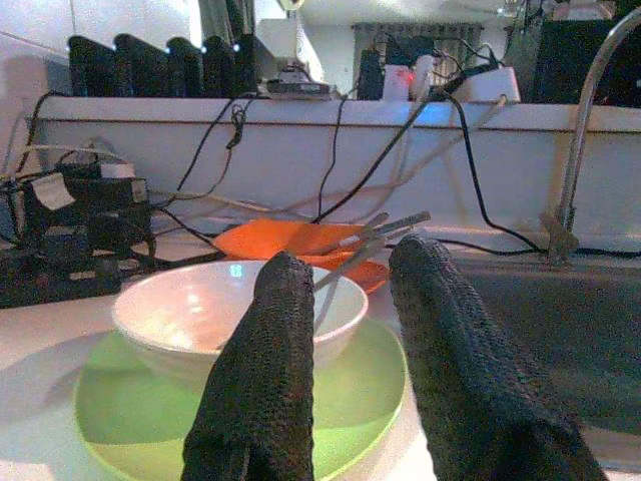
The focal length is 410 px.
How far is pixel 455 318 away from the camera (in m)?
0.070

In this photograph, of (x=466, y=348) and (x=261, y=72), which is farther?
(x=261, y=72)

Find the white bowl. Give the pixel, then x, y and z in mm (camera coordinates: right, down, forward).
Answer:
(180, 312), at (-106, 50, 301)

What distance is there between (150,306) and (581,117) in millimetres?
619

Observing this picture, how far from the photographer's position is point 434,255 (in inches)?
3.57

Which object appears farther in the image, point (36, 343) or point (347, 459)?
point (36, 343)

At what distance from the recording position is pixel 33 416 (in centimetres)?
26.4

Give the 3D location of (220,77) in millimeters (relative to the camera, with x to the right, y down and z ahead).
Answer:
(-183, -302, 716)

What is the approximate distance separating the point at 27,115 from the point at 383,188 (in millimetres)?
642

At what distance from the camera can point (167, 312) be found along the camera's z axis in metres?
0.293

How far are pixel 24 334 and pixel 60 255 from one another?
9.9 cm

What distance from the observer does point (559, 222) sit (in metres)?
0.624

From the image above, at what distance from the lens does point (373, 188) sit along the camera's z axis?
2.188ft

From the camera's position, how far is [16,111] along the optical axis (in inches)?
27.08

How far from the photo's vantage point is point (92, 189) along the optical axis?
617 mm

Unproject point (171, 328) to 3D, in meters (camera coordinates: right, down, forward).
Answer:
(-0.108, 0.059, 0.288)

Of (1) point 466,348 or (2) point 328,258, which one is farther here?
(2) point 328,258
